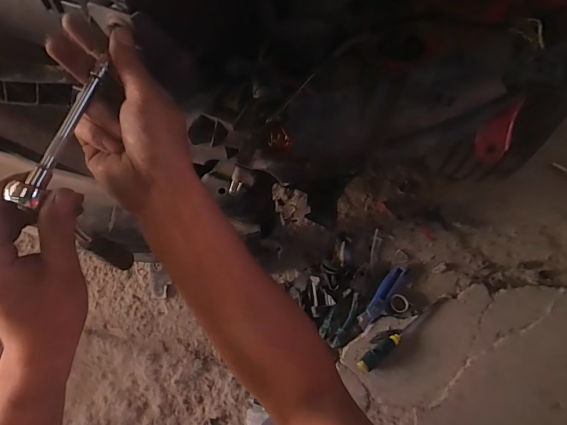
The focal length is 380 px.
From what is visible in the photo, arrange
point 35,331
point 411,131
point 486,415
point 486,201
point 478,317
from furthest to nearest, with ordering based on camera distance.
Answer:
point 486,201
point 478,317
point 486,415
point 411,131
point 35,331

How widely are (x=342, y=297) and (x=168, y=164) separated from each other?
61.4 centimetres

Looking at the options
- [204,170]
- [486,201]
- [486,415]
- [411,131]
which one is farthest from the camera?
[486,201]

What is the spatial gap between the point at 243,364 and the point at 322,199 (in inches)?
13.85

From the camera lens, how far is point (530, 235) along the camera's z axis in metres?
0.90

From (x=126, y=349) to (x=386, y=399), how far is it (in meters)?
0.54

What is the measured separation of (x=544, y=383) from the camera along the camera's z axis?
74.7cm

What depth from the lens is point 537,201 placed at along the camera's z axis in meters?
0.92

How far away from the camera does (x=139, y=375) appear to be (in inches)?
29.48

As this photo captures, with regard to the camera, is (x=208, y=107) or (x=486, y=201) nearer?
(x=208, y=107)

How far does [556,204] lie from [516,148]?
324 millimetres

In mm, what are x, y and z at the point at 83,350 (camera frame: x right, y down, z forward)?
(-434, 299, 780)

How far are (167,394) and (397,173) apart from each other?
73.2 cm

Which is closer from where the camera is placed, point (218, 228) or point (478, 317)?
point (218, 228)

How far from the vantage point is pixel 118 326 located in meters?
0.80

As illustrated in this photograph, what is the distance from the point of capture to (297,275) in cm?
85.5

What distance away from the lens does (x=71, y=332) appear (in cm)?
25.7

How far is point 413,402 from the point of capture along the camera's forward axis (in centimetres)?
70.8

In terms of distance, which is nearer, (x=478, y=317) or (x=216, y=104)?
(x=216, y=104)

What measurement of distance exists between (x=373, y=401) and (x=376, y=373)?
0.05 m

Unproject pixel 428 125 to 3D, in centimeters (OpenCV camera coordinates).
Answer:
(13.0, -7.8, 35.4)

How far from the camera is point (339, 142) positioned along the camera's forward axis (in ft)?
1.18

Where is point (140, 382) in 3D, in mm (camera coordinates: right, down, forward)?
(-295, 350, 741)
